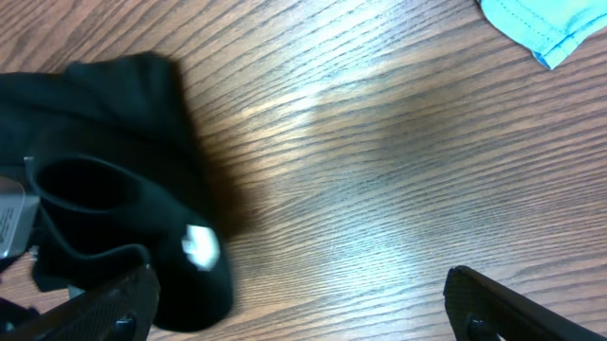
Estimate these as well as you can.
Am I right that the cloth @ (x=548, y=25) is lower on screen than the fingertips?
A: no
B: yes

A

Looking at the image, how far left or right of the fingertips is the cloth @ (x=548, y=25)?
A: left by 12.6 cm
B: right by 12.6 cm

B

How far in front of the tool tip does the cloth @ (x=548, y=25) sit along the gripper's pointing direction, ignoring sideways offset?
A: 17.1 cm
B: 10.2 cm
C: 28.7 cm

B

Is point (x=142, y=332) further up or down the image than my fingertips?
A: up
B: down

B

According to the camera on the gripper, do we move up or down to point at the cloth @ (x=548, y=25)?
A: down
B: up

B

